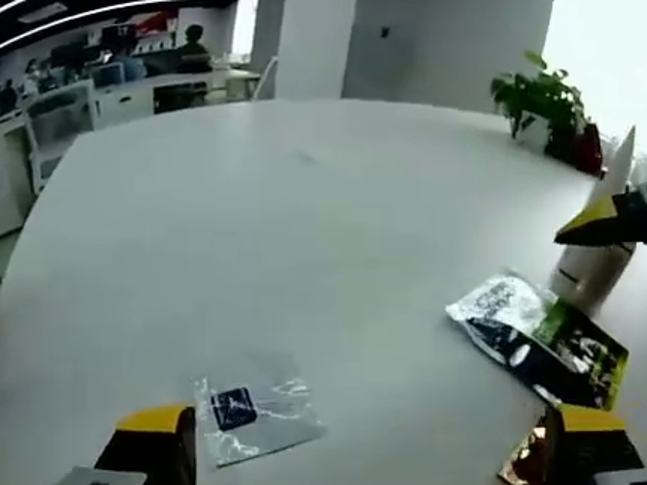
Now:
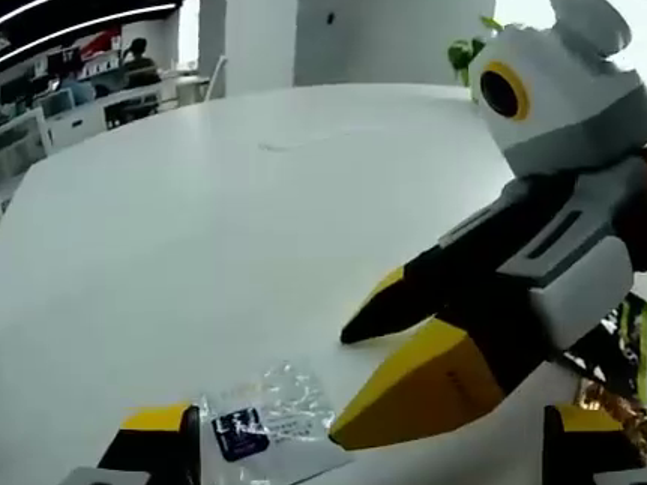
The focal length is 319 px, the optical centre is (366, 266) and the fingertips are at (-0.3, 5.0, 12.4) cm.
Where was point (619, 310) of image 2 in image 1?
[595, 352]
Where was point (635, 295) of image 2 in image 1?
[617, 340]
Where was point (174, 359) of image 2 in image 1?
[187, 339]
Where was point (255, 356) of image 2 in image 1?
[256, 345]
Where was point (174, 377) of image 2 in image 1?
[182, 351]
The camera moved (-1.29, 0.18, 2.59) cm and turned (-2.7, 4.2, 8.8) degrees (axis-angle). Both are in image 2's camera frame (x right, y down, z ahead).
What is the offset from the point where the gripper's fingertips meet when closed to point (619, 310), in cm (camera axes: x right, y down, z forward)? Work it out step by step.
In image 1: (595, 352)
Lens distortion: too large to triangulate
Depth: about 19.6 cm
Right of the camera: about 20.5 cm
Down from the camera: about 3.6 cm
Offset = (right, down, depth) - fingertips = (20.5, 3.6, 19.6) - (-0.3, 5.0, 12.4) = (20.8, -1.4, 7.2) cm
Would closing now pinch that exact spot? no
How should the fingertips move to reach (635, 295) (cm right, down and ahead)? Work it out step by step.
In image 1: (617, 340)
Lens distortion: too large to triangulate
Depth: about 20.6 cm
Right of the camera: about 23.9 cm
Down from the camera: about 2.6 cm
Offset = (right, down, depth) - fingertips = (23.9, 2.6, 20.6) - (-0.3, 5.0, 12.4) = (24.2, -2.4, 8.2) cm
Would closing now pinch that exact spot? no
